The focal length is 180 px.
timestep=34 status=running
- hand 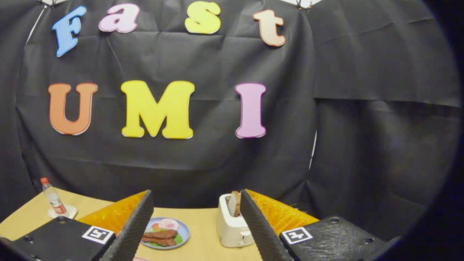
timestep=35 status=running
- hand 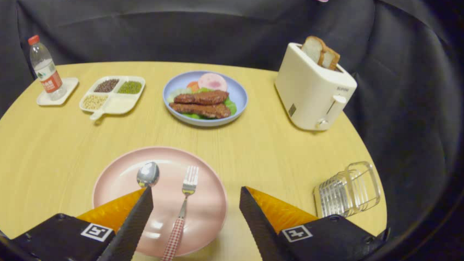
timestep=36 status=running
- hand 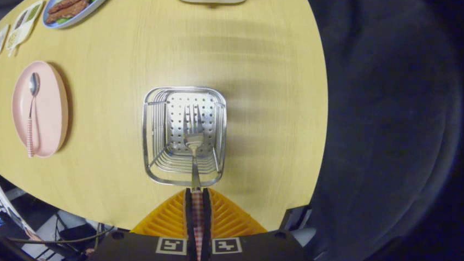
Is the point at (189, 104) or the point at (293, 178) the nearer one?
the point at (189, 104)
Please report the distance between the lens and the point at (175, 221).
roughly 0.090 m
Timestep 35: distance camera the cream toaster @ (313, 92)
roughly 0.343 m
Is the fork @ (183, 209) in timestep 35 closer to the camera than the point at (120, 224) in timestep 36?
yep
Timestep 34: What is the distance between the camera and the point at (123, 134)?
roughly 0.696 m
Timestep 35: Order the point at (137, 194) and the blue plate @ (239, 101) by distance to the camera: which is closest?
the point at (137, 194)
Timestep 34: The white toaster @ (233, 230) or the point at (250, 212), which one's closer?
the point at (250, 212)
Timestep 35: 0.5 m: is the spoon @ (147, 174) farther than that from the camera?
nope
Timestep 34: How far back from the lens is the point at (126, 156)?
roughly 0.719 m
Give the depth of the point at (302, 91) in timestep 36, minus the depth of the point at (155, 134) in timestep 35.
-0.048 m
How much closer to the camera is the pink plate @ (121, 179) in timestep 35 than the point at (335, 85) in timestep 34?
0.518 m
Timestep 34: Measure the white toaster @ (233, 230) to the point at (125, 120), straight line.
roughly 0.670 m
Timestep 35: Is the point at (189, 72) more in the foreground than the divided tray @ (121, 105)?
nope
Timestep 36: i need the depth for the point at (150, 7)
roughly 0.203 m
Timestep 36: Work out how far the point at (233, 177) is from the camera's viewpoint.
roughly 0.285 m
